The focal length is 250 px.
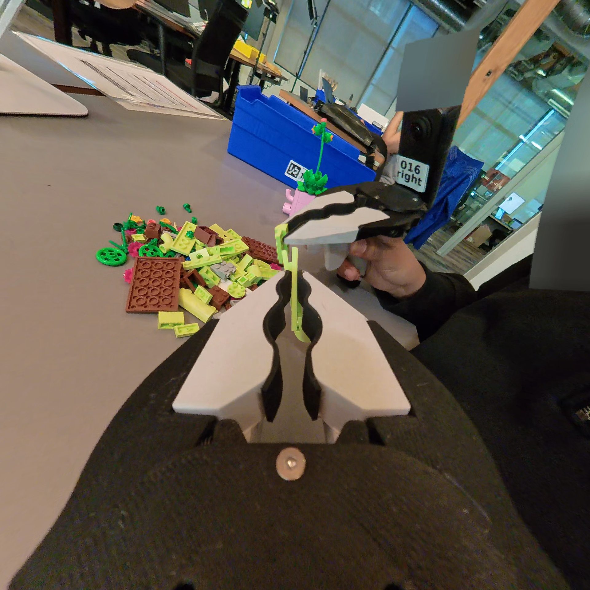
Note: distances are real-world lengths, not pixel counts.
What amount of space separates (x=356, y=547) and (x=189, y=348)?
6.6cm

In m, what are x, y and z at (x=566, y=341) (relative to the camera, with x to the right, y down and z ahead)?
(0.202, 0.034, 0.184)

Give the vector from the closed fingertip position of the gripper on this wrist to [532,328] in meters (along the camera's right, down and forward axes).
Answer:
(0.201, 0.043, 0.058)

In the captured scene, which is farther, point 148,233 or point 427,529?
point 148,233

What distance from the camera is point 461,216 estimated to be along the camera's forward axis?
13.765 ft

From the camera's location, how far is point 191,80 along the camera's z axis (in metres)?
1.760

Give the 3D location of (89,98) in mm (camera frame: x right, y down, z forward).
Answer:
(-297, -284, 358)

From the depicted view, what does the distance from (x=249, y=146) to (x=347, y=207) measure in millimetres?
315

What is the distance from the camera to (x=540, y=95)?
3811mm

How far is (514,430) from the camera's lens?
0.563 ft

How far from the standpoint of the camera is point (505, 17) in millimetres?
3003

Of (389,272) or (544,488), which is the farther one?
(389,272)

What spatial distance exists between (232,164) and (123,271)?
0.330 m

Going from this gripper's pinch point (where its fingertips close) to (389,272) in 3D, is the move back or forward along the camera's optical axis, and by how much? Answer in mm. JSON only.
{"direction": "forward", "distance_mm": 135}

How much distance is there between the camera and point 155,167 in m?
0.315

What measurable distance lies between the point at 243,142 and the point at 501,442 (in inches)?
20.87

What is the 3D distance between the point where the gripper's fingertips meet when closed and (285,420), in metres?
0.103

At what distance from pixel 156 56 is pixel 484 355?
101.85 inches

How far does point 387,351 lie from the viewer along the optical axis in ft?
0.267

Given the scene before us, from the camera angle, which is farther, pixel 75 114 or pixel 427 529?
pixel 75 114

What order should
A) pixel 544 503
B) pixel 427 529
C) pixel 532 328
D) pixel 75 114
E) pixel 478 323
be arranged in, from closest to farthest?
pixel 427 529 → pixel 544 503 → pixel 532 328 → pixel 478 323 → pixel 75 114

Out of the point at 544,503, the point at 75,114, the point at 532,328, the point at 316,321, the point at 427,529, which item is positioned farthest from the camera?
the point at 75,114

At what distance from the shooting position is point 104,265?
0.610 ft

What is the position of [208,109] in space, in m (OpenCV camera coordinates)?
(-0.212, -0.455, 0.607)

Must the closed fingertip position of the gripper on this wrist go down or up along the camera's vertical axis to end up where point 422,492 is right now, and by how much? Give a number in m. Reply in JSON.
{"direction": "down", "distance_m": 0.051}

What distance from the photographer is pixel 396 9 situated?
459.5 cm

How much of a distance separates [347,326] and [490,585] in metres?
0.064
